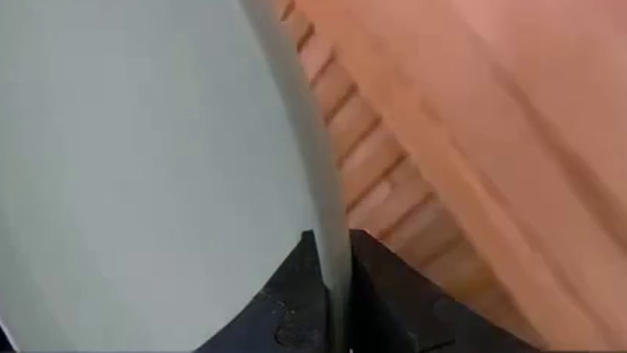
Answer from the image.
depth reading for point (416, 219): 287mm
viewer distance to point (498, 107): 249mm
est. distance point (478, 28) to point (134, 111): 186mm
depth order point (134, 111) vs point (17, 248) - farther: Point (17, 248)
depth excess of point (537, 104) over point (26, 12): 87mm
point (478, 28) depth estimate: 253mm
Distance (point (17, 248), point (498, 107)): 233mm
